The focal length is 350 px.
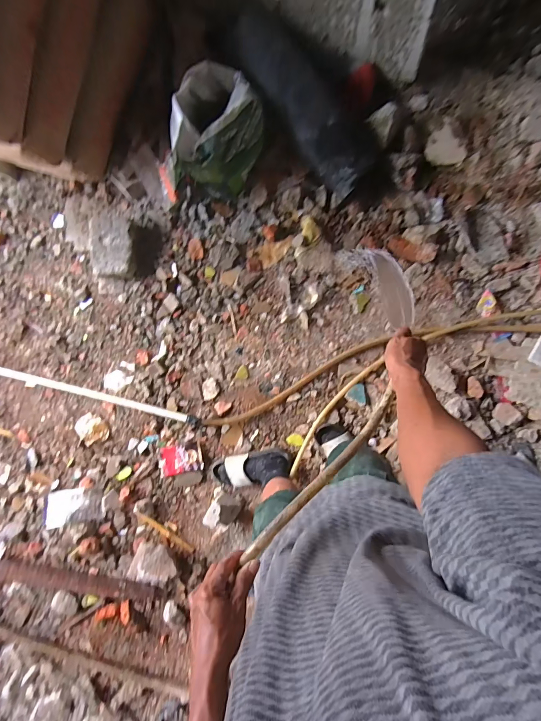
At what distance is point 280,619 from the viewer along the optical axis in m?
0.32

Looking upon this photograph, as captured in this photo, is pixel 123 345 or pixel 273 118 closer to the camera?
pixel 273 118

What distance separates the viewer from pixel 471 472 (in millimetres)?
291

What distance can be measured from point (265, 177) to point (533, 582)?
1.32 m

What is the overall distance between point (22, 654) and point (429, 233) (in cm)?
211.6

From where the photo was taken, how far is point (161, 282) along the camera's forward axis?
50.36 inches

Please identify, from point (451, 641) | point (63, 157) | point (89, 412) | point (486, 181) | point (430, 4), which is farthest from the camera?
point (89, 412)

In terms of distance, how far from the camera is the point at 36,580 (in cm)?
130.5

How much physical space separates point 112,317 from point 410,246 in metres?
1.08

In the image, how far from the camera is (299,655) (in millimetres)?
280

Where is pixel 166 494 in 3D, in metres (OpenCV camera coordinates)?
(-0.380, 0.491, 1.291)

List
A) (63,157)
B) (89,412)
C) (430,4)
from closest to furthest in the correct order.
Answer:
(430,4) → (63,157) → (89,412)

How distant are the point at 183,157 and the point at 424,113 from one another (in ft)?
2.73

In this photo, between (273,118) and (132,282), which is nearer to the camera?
(273,118)

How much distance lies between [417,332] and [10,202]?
5.296 feet

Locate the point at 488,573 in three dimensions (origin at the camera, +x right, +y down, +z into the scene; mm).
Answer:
(118, 116, 191)

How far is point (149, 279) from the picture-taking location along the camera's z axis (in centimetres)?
128.9

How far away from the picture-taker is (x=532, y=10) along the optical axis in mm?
1127

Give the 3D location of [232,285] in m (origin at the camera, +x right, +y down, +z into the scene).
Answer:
(-0.134, -0.267, 1.249)

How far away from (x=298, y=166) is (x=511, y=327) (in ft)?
2.95

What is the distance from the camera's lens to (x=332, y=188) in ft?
3.88

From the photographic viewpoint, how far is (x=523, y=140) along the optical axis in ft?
3.77

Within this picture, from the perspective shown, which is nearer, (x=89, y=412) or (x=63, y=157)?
(x=63, y=157)
